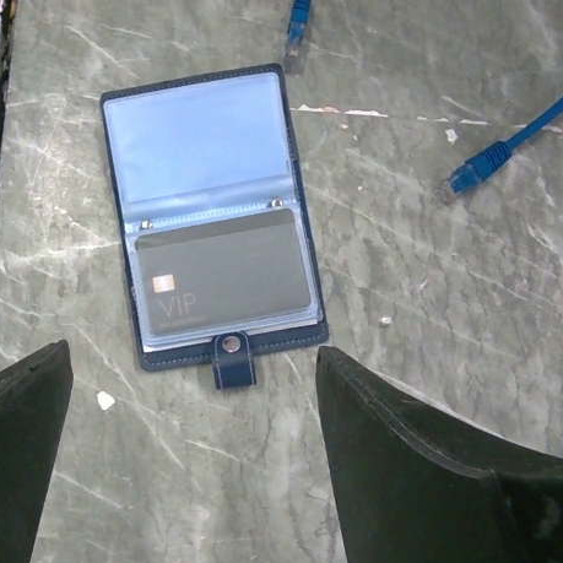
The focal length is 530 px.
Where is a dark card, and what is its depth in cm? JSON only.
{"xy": [221, 269], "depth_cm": 28.4}
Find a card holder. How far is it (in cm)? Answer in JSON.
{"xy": [206, 178], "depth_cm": 28.5}
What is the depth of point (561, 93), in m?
0.300
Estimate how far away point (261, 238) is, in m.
0.285
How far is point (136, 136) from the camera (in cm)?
28.1
